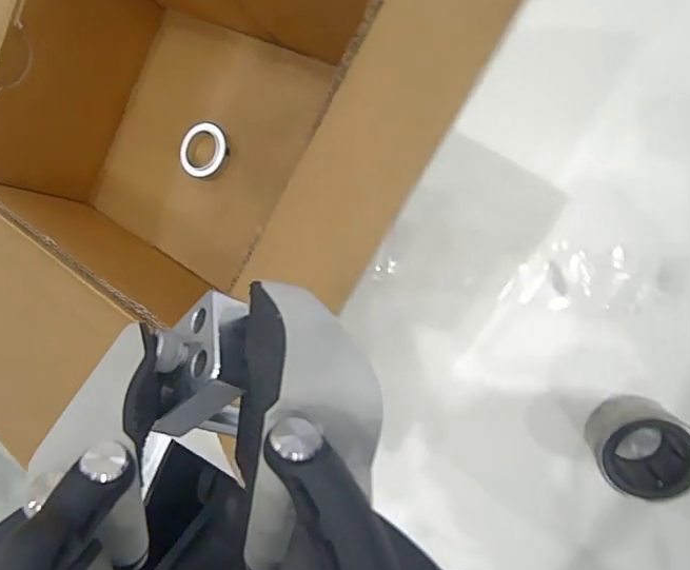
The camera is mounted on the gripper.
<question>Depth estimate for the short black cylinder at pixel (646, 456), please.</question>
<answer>Roughly 332 millimetres.</answer>
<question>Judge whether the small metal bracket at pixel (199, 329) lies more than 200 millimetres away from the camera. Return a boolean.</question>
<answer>false</answer>
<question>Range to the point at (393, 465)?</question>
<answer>Looks like 429 millimetres.</answer>
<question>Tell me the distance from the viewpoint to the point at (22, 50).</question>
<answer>Its depth is about 391 millimetres.</answer>
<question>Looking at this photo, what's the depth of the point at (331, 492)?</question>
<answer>74 millimetres from the camera.</answer>
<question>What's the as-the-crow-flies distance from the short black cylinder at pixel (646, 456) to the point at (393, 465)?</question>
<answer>Estimated: 176 millimetres.</answer>
